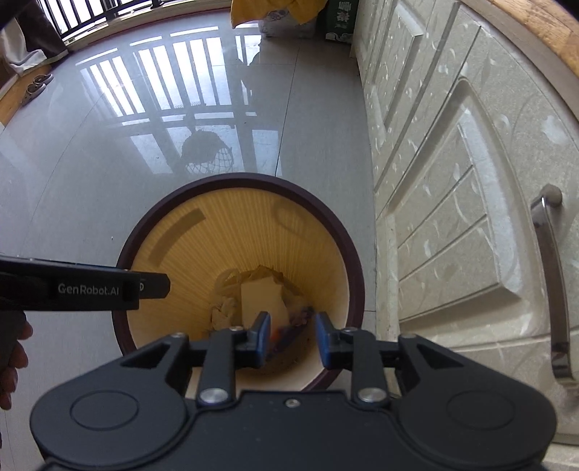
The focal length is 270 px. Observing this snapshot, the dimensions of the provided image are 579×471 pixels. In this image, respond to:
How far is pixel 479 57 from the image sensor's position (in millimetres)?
138

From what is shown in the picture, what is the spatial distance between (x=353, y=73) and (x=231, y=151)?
519mm

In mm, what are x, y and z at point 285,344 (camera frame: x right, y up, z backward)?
(-16, -135, -377)

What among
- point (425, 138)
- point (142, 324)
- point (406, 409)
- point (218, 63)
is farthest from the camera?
point (218, 63)

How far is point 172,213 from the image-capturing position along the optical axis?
270 mm

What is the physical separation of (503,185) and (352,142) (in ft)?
1.763

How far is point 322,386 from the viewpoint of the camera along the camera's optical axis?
0.195 metres

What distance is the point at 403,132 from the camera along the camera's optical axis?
1.109 ft

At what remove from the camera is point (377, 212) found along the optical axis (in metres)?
0.462

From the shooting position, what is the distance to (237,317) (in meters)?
0.397

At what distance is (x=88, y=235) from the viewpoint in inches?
20.58

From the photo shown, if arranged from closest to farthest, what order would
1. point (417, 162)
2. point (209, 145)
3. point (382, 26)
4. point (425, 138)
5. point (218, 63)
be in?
point (425, 138) → point (417, 162) → point (382, 26) → point (209, 145) → point (218, 63)

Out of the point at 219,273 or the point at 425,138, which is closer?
the point at 425,138

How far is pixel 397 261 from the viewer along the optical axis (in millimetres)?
345

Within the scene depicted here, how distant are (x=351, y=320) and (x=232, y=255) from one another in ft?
0.800

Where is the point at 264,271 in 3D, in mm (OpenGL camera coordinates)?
(-54, -34, -450)

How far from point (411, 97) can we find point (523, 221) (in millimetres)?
262

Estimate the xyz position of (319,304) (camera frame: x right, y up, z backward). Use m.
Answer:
(0.032, -0.073, -0.365)

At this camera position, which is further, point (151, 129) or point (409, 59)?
point (151, 129)

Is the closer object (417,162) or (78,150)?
(417,162)

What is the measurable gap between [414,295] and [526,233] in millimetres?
171

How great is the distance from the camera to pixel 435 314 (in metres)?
0.227

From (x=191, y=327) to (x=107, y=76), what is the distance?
4.057 ft
